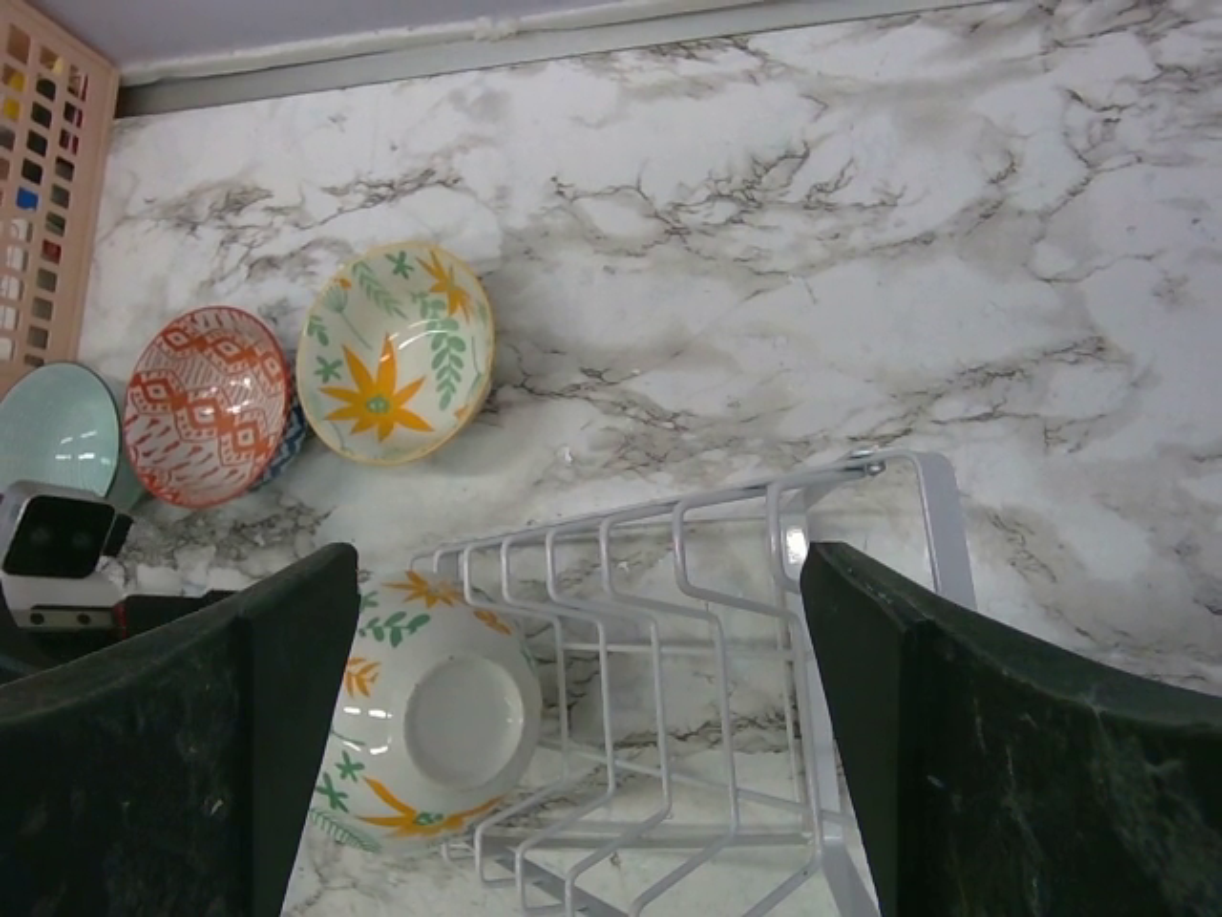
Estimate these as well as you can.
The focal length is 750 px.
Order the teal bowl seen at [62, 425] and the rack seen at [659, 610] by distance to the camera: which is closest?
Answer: rack
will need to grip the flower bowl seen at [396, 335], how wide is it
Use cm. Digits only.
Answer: 10.7
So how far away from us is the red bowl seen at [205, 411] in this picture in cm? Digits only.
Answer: 47.3
